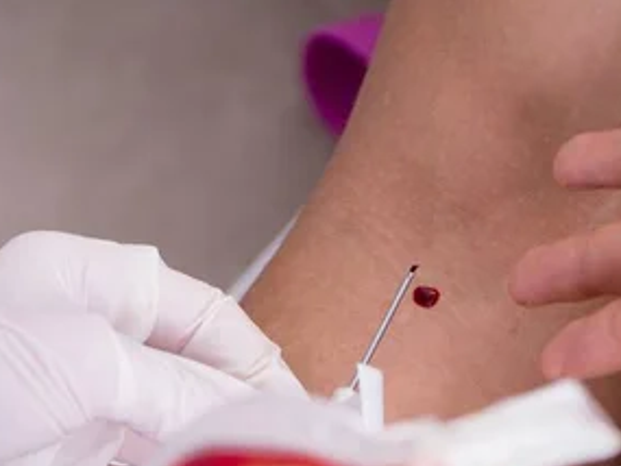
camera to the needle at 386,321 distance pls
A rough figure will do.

31 centimetres

